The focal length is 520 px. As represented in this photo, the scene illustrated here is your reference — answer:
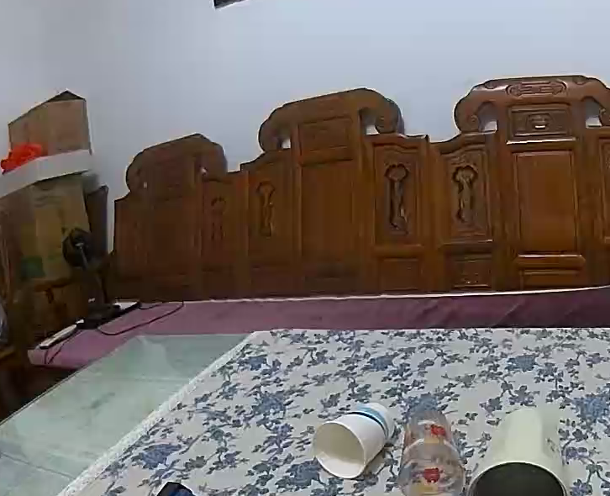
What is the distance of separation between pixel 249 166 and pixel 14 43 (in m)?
1.890

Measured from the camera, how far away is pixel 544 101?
142.6 centimetres

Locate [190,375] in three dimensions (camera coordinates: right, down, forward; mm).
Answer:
(-221, 230, 940)

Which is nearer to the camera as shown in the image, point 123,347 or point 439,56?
point 123,347

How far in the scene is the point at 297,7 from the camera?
1.772m

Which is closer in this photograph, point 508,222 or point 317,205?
point 508,222

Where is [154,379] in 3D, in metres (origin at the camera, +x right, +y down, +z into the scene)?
(-0.301, 0.242, 0.960)

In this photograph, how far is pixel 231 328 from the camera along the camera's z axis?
154.8 cm

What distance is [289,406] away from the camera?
2.420 feet

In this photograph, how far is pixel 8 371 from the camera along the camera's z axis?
1.872 metres

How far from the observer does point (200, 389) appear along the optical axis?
2.810ft

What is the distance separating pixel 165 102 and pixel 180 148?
237mm

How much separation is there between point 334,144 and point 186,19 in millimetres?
902

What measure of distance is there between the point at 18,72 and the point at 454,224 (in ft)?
7.937

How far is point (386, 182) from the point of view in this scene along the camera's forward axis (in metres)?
1.673

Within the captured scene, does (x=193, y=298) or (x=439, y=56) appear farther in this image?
(x=193, y=298)

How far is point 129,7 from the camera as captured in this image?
2.128 meters
